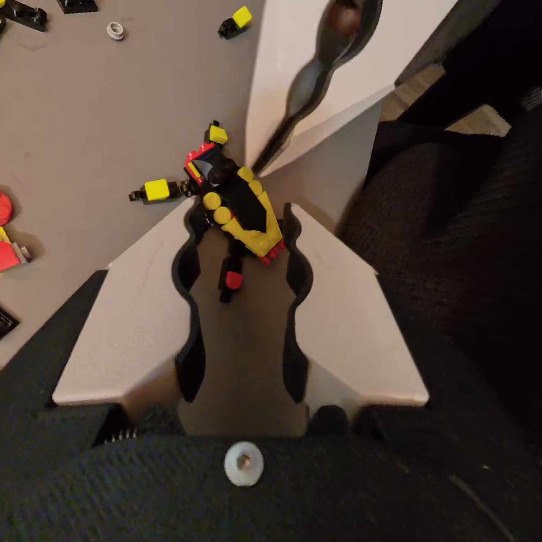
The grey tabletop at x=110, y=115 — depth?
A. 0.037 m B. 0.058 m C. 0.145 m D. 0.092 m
C.
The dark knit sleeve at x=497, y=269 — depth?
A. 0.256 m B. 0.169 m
B.
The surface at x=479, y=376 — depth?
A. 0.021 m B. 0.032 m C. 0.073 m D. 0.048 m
C.
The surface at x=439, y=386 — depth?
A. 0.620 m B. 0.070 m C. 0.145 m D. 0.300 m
B.
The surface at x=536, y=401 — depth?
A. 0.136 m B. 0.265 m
A.
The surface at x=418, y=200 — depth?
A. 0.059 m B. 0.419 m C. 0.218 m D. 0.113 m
C.
